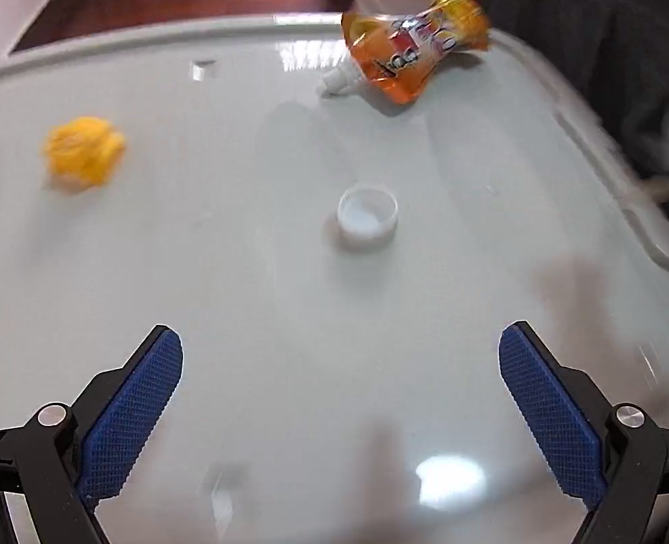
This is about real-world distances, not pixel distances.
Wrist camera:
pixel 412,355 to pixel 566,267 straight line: 116 millimeters
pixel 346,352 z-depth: 187 millimeters
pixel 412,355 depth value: 190 millimeters
